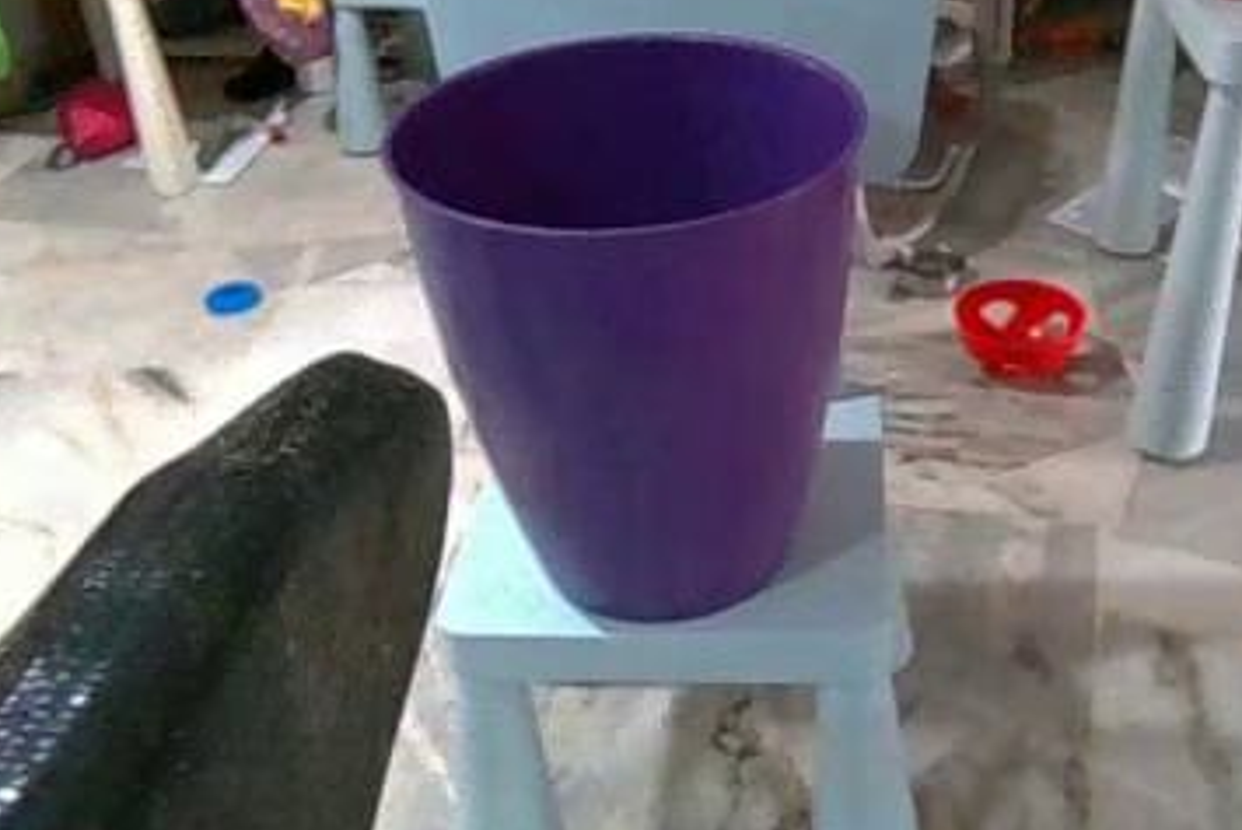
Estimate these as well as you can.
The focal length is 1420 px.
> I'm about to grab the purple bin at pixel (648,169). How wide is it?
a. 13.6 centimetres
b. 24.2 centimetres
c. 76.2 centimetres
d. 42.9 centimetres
b. 24.2 centimetres
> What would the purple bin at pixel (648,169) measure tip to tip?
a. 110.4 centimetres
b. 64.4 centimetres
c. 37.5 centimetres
c. 37.5 centimetres
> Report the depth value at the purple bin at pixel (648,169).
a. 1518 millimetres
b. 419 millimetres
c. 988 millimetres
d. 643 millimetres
c. 988 millimetres
